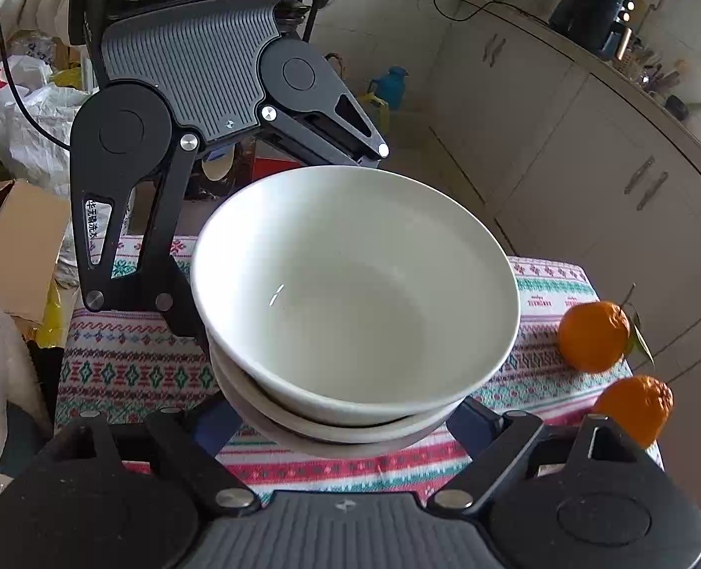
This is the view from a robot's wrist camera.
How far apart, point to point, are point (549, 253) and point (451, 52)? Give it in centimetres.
107.0 cm.
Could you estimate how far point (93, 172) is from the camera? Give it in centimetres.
10.7 cm.
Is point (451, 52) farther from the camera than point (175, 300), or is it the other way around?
Point (451, 52).
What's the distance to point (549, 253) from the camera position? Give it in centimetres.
109.2 cm.
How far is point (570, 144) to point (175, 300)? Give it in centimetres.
121.2 cm.
